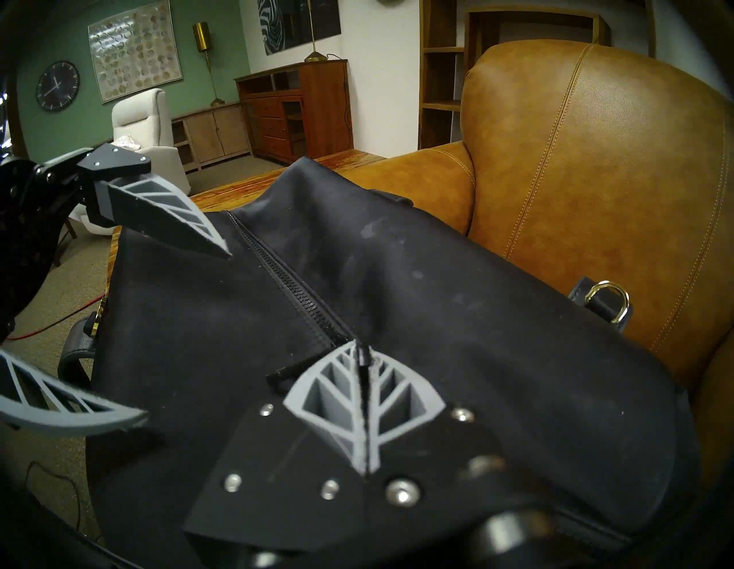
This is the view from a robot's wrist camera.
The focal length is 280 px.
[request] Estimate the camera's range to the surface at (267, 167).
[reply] 120.1 inches, roughly.
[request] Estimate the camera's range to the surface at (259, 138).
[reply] 120.1 inches, roughly.
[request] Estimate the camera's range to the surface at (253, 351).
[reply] 5.2 inches, roughly.
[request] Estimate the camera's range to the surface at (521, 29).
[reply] 42.3 inches, roughly.
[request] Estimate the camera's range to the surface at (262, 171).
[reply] 115.8 inches, roughly.
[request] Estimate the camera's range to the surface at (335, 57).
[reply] 85.8 inches, roughly.
